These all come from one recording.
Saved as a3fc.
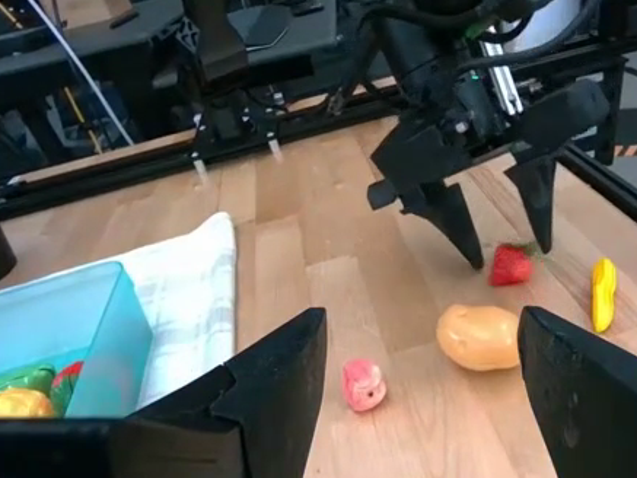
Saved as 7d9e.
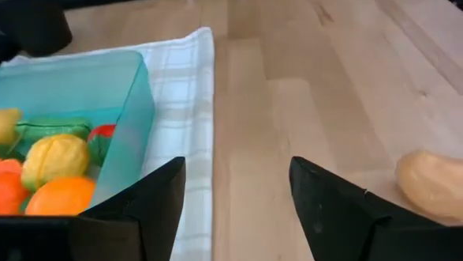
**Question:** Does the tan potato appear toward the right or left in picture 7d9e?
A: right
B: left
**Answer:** A

